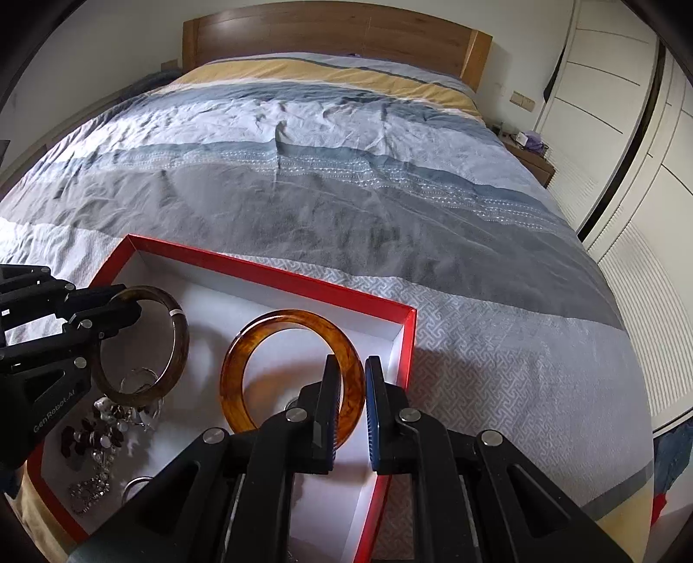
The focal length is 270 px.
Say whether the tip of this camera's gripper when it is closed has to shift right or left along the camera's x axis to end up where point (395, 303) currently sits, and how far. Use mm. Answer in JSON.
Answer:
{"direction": "right", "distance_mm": 21}

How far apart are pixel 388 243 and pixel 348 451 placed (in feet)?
0.53

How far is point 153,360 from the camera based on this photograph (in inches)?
5.19

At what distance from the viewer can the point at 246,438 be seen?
6.7 cm

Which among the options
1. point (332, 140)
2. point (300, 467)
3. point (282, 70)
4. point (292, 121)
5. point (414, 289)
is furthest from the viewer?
point (282, 70)

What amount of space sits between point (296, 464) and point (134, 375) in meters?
0.14

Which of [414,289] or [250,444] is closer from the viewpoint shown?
[250,444]

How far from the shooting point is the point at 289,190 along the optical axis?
0.26 meters

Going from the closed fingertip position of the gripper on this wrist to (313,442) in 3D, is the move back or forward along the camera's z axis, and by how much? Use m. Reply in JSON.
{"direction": "back", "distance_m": 0.059}

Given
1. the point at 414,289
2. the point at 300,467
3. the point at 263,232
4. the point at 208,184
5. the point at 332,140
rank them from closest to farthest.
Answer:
1. the point at 300,467
2. the point at 414,289
3. the point at 263,232
4. the point at 208,184
5. the point at 332,140

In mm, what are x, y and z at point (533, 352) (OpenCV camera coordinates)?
(142, 45, 172)

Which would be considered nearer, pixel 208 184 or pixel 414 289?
pixel 414 289

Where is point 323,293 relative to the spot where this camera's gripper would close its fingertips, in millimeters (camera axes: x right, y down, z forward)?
(-16, -37, 11)

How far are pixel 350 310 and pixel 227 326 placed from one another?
78mm

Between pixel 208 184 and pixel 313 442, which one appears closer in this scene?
pixel 313 442

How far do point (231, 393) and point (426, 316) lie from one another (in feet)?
0.43

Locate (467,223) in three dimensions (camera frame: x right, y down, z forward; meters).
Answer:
(0.130, -0.081, 0.274)

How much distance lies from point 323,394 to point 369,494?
0.06 metres

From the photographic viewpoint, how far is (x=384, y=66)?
88.3 cm

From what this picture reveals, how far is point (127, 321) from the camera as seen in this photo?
12.5cm

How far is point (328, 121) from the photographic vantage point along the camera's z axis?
444 mm

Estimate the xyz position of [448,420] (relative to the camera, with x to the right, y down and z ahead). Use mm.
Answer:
(55, 72, 135)

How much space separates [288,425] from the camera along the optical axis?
0.07 metres

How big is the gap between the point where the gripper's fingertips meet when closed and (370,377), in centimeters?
3.1

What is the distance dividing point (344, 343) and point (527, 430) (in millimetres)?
139

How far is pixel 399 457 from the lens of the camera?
0.07m

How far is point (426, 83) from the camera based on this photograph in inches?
33.72
